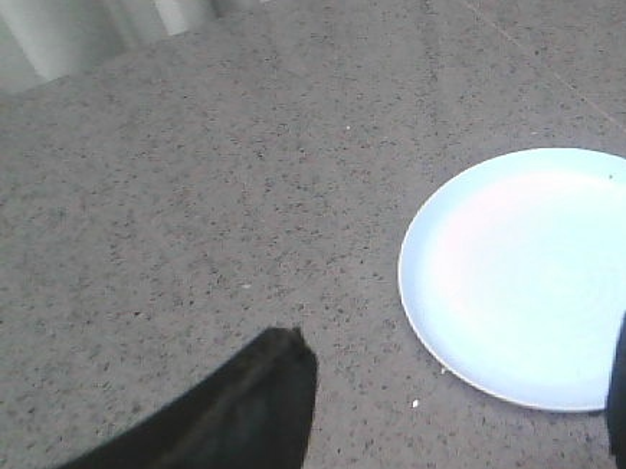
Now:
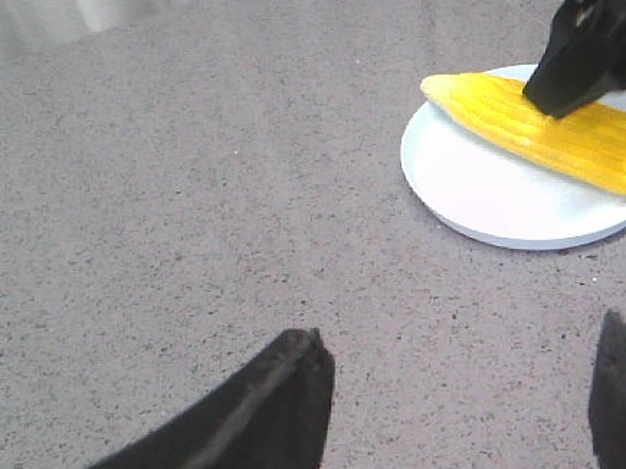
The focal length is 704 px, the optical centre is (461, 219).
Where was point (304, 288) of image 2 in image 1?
hidden
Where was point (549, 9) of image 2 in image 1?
[567, 59]
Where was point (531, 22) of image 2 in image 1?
[548, 77]
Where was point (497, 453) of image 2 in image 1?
out of view
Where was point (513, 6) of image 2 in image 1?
[526, 54]
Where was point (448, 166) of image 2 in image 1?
[454, 285]
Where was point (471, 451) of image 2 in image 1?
out of view
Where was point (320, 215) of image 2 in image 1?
hidden
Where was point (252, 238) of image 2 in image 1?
hidden
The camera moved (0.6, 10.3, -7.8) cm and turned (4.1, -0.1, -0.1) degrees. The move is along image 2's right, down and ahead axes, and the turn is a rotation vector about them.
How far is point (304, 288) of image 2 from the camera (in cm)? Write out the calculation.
Same point in image 1: hidden, so can't triangulate
Depth ≈ 41.7 cm
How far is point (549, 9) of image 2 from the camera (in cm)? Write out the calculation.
Same point in image 1: (567, 59)
Lens distortion: small
Corrected for the turn = (567, 59) rotated by (-4.1, 0.1, 0.1) degrees = (567, 111)
Disparity in y = 111 − 9 = 102 px
Pixels from centre = 111 − 219 = -108 px
Depth = (focal length × move down − pixels from centre × move ahead) / disparity = (704 × 10.3 − (-108) × (-7.8)) / 102 = (7251.2 − 842.4) / 102 = 6408.8 / 102 = 62.8 cm
